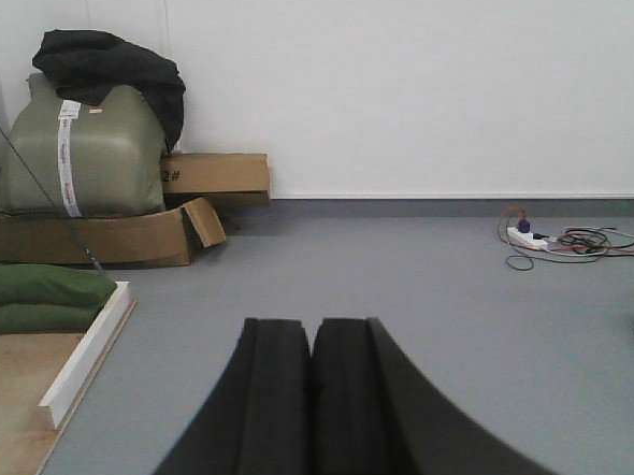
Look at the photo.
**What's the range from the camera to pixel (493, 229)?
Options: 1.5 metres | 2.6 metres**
2.6 metres

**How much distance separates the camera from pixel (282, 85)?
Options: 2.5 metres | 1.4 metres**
2.5 metres

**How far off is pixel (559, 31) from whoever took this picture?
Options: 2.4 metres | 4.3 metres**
2.4 metres

